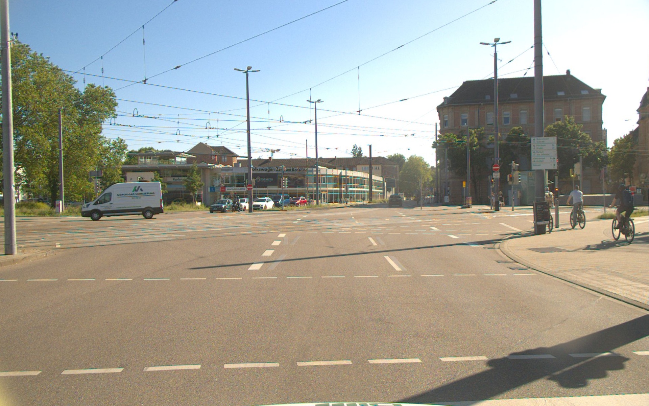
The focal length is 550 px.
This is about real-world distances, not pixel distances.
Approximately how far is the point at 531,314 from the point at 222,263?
26.3 feet

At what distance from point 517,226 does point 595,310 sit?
19.7m

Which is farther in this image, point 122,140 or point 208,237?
point 122,140

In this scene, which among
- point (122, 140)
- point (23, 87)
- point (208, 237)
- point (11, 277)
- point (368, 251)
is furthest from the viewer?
point (122, 140)

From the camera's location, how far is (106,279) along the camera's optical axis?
34.3 ft

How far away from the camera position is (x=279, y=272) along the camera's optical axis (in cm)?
1166

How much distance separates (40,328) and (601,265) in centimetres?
1127

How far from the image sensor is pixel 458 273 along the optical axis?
11.5 m

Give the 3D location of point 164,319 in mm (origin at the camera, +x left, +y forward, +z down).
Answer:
(2130, 7047, 1474)

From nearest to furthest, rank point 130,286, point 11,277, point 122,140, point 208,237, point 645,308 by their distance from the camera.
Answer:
1. point 645,308
2. point 130,286
3. point 11,277
4. point 208,237
5. point 122,140

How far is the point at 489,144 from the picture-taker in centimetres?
7960

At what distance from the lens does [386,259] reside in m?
14.2

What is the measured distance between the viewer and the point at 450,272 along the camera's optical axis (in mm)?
11639

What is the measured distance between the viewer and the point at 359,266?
12.7 metres

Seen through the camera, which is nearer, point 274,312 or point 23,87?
point 274,312

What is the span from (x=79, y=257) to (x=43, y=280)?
3.95 m

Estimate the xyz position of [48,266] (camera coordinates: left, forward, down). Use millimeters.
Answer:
(6403, 12427, 1455)

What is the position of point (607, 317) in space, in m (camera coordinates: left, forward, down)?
(-3.71, 7.29, 1.50)

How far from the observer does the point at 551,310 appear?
7804 mm

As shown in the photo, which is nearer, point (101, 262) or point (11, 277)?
point (11, 277)

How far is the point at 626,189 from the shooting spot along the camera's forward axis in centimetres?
1700

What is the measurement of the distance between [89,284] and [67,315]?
290cm

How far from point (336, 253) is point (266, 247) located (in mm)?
2887
